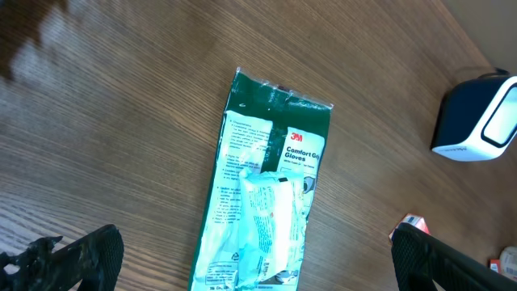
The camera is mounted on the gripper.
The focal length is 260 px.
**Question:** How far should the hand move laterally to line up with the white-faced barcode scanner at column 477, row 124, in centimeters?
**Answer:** My estimate is 30 cm right.

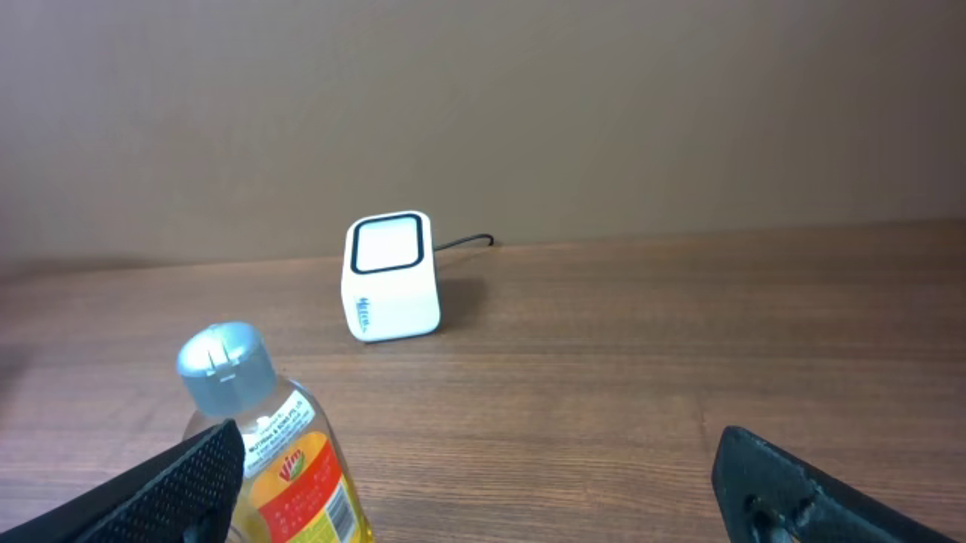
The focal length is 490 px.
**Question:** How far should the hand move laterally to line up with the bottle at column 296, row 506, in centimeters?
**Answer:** My estimate is 7 cm left.

